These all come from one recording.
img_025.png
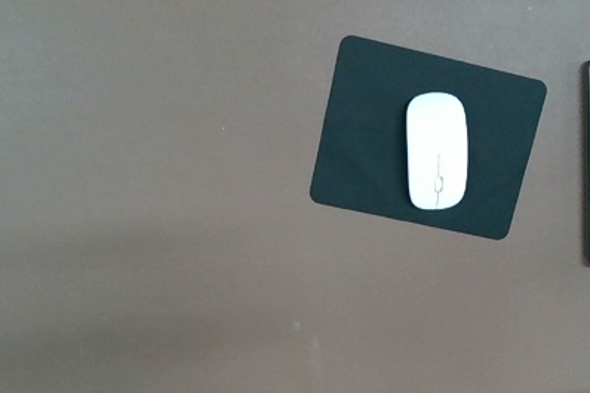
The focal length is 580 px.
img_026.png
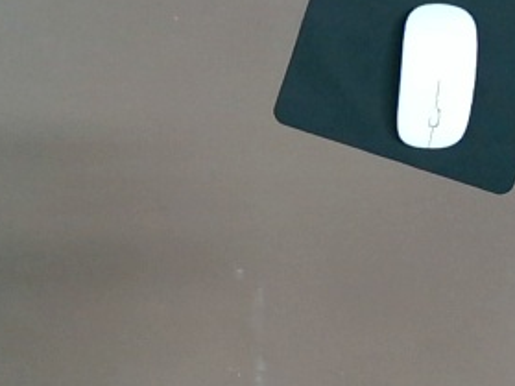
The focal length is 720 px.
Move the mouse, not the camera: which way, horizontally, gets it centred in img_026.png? left
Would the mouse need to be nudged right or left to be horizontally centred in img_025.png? left
